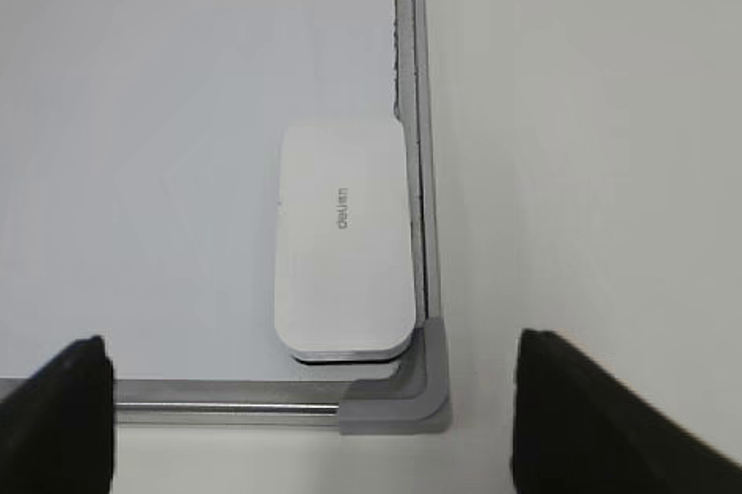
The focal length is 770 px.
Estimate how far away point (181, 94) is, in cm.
45.3
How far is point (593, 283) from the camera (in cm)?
37.1
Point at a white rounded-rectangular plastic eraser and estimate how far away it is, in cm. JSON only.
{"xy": [342, 240], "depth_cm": 35.6}
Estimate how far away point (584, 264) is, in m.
0.376
